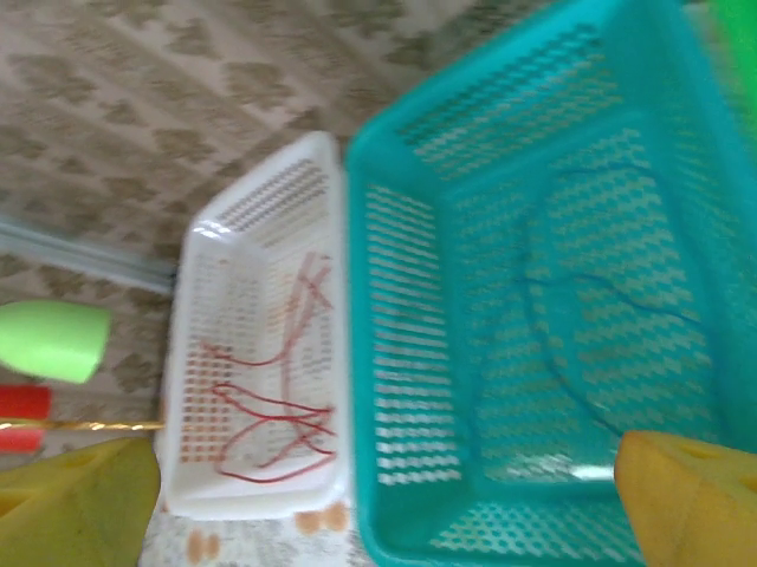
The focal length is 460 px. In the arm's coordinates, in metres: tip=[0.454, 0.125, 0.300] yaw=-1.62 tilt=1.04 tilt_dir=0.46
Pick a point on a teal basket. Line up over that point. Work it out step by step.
Teal basket: pixel (402, 354)
Going straight down, the gripper lands at: (669, 470)
Offset right in the picture ≈ -0.158 m
Offset up in the picture ≈ 0.091 m
Picture right, in the arm's axes = (cos(yaw), sin(yaw)) = (cos(-1.62), sin(-1.62)) = (-0.049, -0.999)
Picture up, in the arm's axes = (-sin(yaw), cos(yaw)) = (0.999, -0.049)
Move = offset right · picture right + offset up · picture up = -0.158 · (-0.049, -0.999) + 0.091 · (0.999, -0.049) = (0.099, 0.153) m
New position = tip + move = (0.454, 0.125) + (0.099, 0.153) = (0.553, 0.278) m
Length of the move = √(0.099² + 0.153²) = 0.182 m
Lined up before the move (within 0.02 m)? 0.182 ≥ 0.02, so no
